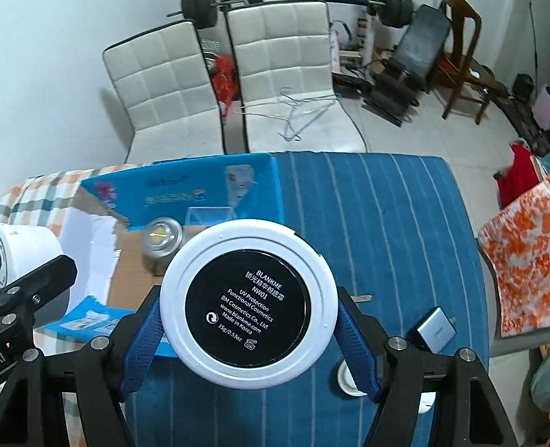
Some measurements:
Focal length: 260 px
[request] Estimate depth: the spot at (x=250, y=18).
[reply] 73.6 centimeters
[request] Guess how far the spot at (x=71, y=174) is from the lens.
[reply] 50.9 centimeters
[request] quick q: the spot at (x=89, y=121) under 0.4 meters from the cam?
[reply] No
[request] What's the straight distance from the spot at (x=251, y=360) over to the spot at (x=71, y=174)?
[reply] 67.7 centimeters
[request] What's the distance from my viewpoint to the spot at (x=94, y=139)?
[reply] 92.5 centimeters
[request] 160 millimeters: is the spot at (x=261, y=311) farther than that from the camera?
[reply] No
